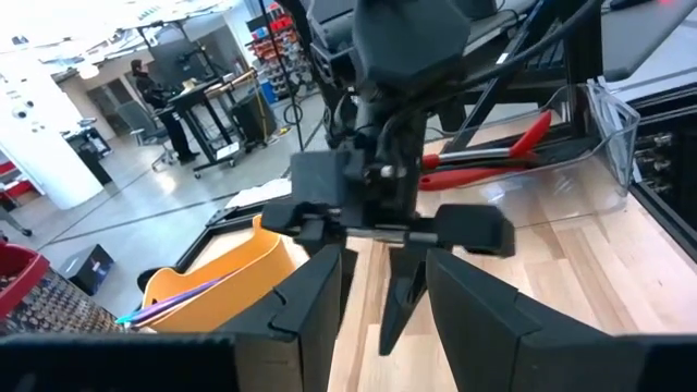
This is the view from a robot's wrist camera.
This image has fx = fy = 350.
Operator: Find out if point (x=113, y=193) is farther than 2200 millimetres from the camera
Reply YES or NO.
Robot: YES
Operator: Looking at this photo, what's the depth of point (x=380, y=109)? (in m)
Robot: 0.224 metres
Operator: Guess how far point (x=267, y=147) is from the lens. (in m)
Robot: 4.355 metres
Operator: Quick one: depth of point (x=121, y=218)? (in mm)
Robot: 4095 millimetres
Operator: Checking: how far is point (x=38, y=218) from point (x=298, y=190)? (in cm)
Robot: 623.4 centimetres
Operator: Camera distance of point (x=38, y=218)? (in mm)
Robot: 4776 millimetres
